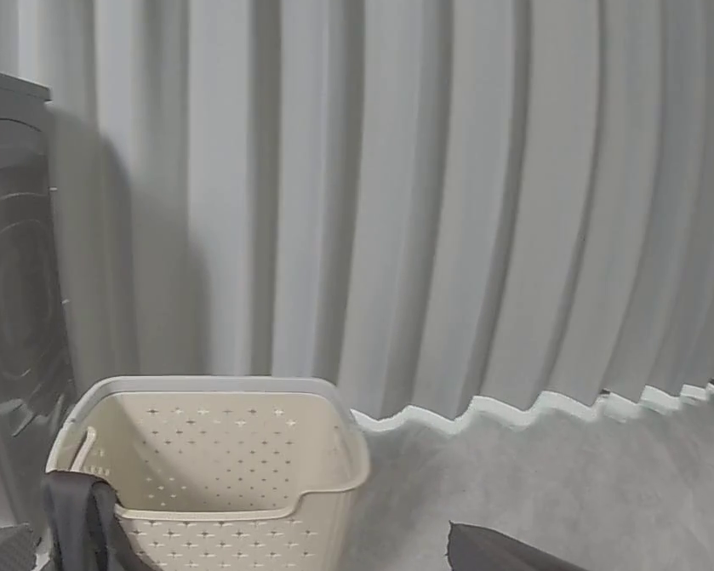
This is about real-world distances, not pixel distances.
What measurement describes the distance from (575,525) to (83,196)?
1341mm

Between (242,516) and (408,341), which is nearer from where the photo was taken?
(242,516)

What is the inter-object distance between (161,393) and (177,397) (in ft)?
0.087

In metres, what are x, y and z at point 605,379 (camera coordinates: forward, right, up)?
(1.337, 0.786, -0.276)

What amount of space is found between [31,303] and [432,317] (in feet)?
3.051

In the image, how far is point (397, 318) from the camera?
1099 mm

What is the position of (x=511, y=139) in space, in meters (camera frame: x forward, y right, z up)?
(1.012, 0.365, 0.330)

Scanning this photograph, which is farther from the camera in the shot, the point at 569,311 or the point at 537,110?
the point at 569,311

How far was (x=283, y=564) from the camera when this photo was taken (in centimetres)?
47.9

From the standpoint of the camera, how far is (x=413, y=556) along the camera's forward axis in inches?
30.38

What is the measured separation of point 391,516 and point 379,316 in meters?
0.461

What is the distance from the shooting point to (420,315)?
1.143 metres

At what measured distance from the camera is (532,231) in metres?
1.126

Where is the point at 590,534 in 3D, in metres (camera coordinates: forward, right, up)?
(0.862, 0.533, -0.518)

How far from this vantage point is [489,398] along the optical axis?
1287 mm

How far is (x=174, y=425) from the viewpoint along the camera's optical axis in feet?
2.119

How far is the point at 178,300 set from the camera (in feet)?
3.344

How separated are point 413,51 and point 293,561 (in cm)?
96.9

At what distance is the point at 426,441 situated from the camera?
1.145 m

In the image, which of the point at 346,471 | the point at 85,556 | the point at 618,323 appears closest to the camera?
the point at 85,556

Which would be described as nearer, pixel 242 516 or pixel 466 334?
pixel 242 516

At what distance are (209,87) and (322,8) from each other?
295 mm

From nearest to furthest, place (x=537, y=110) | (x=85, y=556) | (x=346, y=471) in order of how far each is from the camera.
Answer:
(x=85, y=556), (x=346, y=471), (x=537, y=110)
